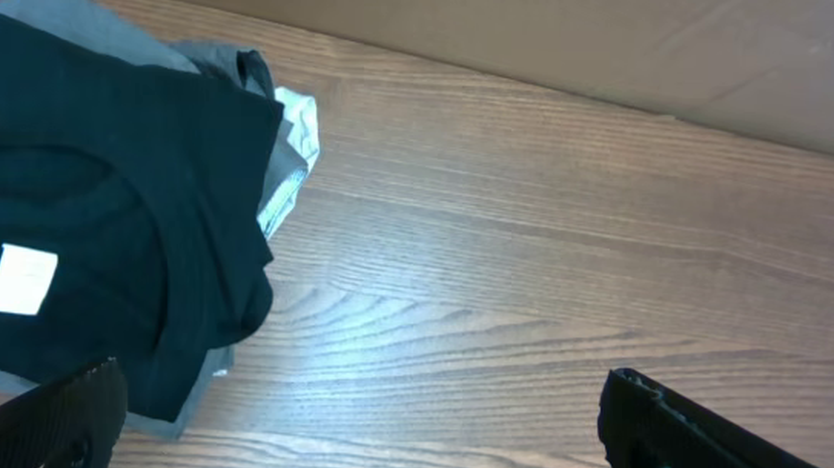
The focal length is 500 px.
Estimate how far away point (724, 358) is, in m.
0.52
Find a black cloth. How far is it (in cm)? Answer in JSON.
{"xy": [85, 157], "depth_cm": 29.2}
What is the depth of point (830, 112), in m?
0.56
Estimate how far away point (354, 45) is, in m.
0.51
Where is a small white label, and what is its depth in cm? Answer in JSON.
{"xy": [28, 264], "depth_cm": 26.7}
